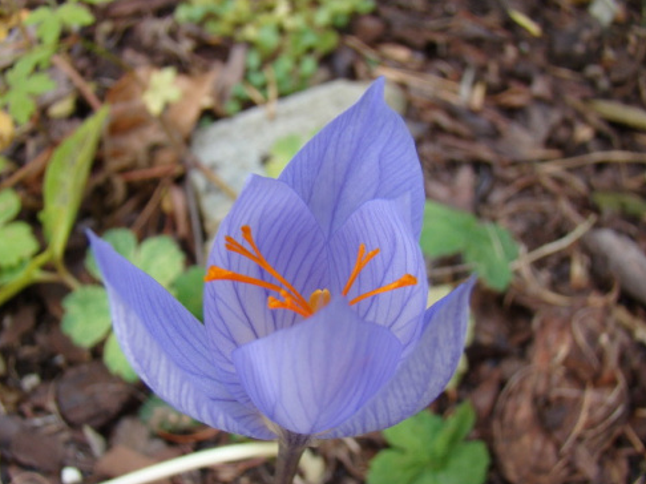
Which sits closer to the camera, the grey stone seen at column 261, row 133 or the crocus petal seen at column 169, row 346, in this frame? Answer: the crocus petal
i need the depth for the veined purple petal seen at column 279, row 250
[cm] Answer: 16.3 centimeters
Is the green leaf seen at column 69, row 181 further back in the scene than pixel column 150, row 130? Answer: no
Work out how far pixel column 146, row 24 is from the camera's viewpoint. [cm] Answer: 32.9 centimeters
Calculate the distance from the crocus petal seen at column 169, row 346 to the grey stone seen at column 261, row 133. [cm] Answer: 16.1 centimeters
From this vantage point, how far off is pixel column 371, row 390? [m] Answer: 0.147 meters
